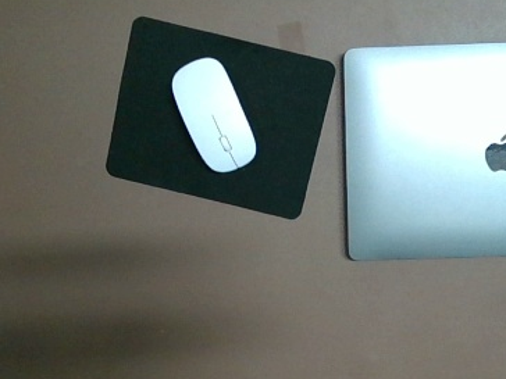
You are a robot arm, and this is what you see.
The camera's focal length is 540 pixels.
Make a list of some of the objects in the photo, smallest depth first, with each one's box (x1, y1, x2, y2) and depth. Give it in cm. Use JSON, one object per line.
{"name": "white computer mouse", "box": [172, 57, 257, 172], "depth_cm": 51.6}
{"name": "black mouse pad", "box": [107, 18, 335, 219], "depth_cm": 53.6}

